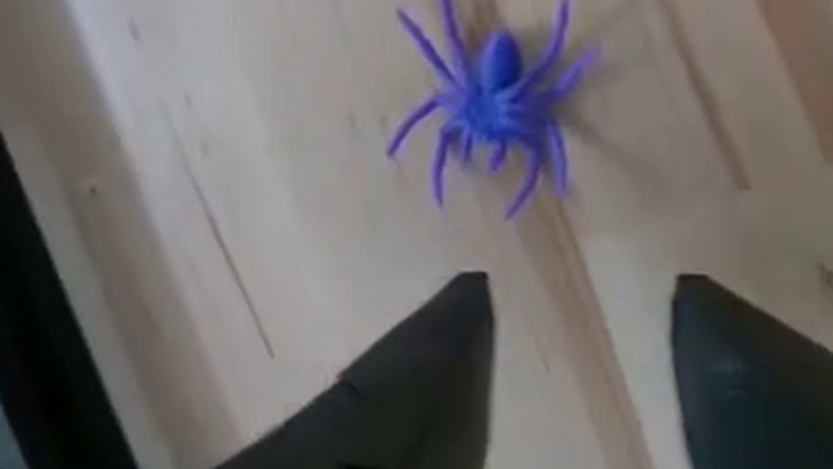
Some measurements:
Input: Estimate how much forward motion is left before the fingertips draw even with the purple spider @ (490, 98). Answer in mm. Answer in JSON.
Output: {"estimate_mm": 18}
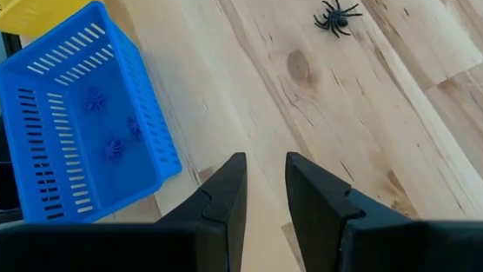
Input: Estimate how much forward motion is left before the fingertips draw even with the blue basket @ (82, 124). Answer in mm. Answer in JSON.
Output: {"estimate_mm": 152}
